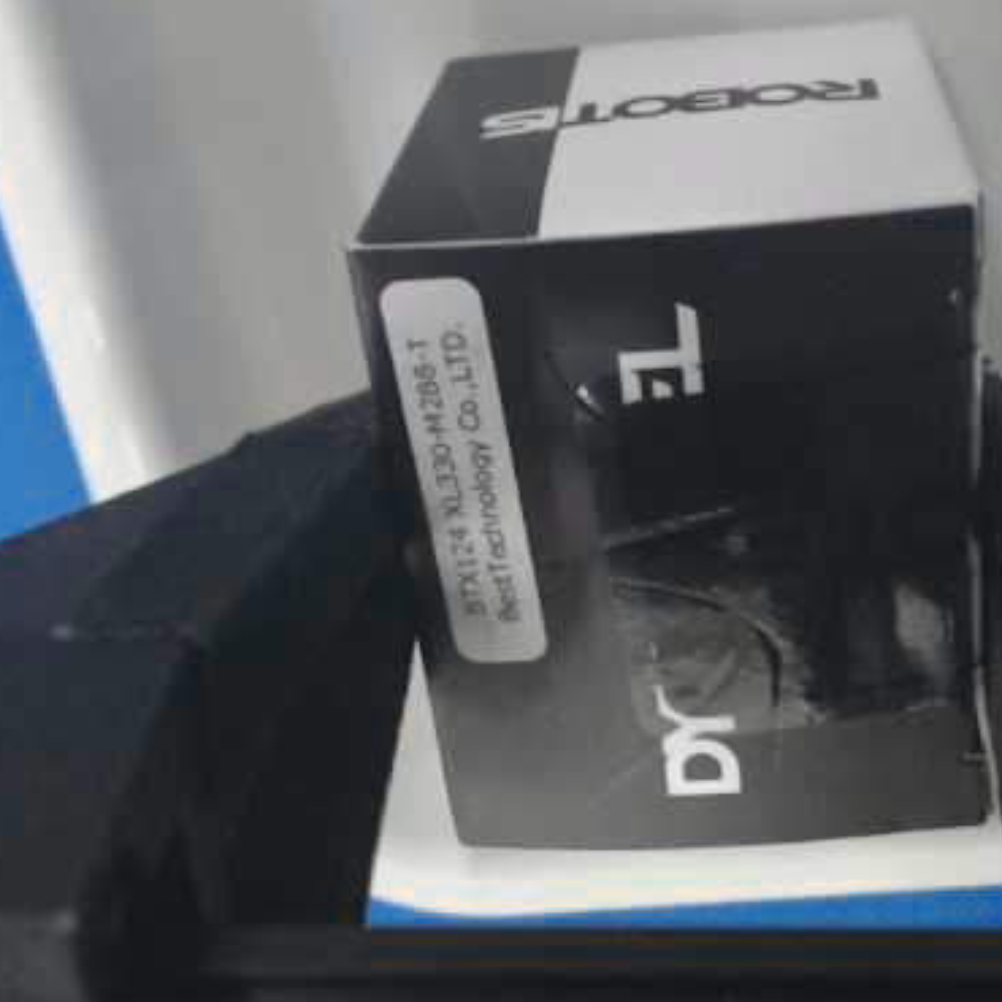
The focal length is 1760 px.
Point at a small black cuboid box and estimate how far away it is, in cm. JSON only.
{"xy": [670, 272], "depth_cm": 13.0}
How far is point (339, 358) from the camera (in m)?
0.193
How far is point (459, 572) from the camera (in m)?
0.144
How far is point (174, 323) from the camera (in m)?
0.166
